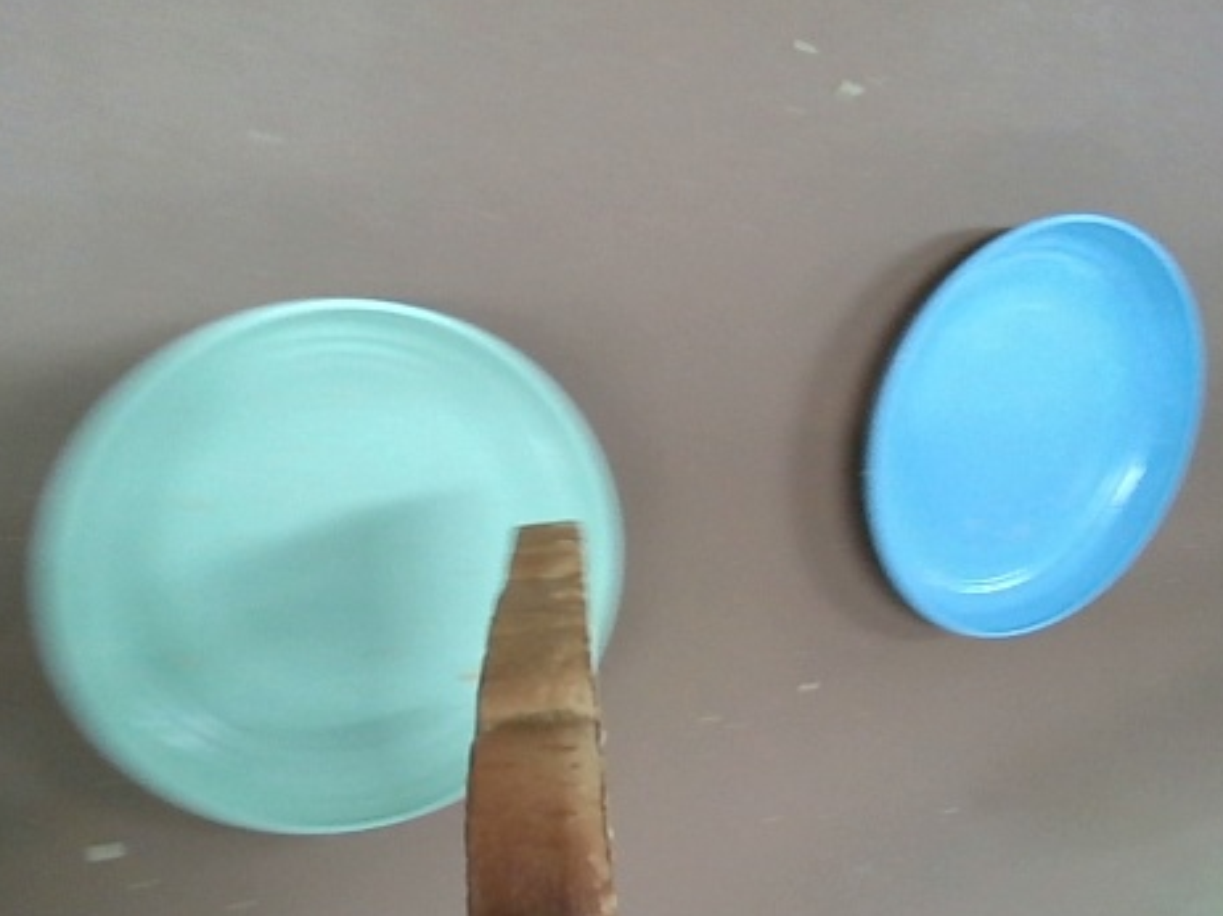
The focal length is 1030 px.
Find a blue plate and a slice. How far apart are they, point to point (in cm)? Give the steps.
Blue plate: at (1039, 403), depth ≈ 49.5 cm
Slice: at (538, 840), depth ≈ 12.5 cm
Offset in the image plane ≈ 25.1 cm
Depth offset = 49.5 − 12.5 = 37.0 cm
Distance = √(offset in the image plane² + depth offset²) = √(25.1² + 37.0²) = 44.7 cm
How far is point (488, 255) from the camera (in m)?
0.371
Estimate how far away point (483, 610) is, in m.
0.411
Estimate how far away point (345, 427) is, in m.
0.365
